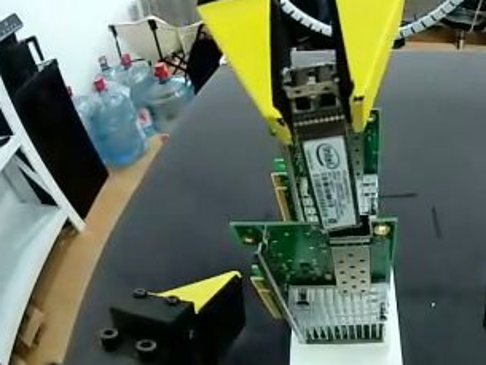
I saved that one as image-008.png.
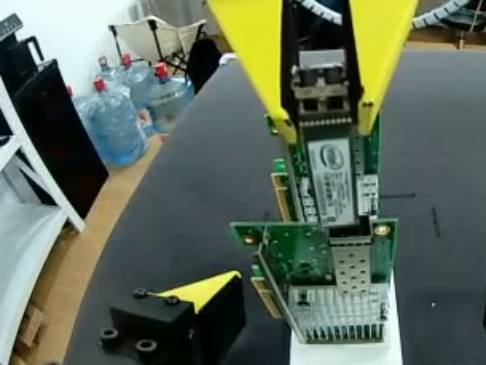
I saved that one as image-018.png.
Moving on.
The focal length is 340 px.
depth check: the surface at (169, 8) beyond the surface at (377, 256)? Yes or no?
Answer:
Yes.
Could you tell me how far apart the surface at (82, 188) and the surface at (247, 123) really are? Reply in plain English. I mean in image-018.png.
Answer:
Somewhere around 145.4 cm.
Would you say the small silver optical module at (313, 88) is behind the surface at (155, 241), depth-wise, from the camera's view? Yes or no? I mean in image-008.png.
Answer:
No.
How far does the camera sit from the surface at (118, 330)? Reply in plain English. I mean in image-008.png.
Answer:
7.9 cm, roughly.
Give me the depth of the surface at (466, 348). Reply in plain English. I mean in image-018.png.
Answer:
The camera is 18.4 cm from the surface at (466, 348).
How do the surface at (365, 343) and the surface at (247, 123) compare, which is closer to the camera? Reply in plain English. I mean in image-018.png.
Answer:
The surface at (365, 343) is the nearer one.
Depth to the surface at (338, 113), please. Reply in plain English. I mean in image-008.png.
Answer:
Looks like 8.2 cm.
